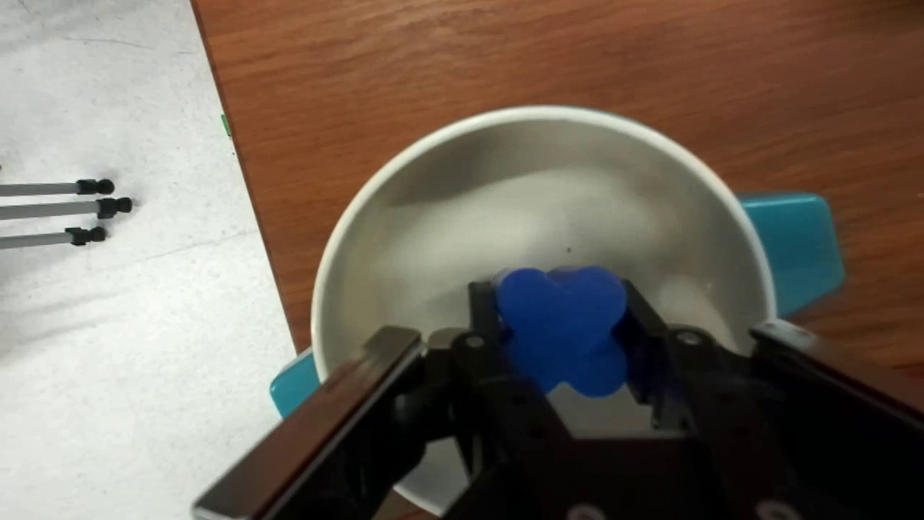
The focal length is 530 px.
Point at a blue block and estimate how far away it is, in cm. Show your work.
Position in the image: (564, 324)
Endpoints: (560, 269), (562, 384)
Apparent size = √((562 - 560)² + (384 - 269)²) = 115 px
Actual size ≈ 3.3 cm
Depth = focal length · actual size / apparent size = 530 · 3.3 / 115 = 15.2 cm
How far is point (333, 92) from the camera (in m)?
0.194
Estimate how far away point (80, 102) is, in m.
0.995
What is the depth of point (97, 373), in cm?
114.0
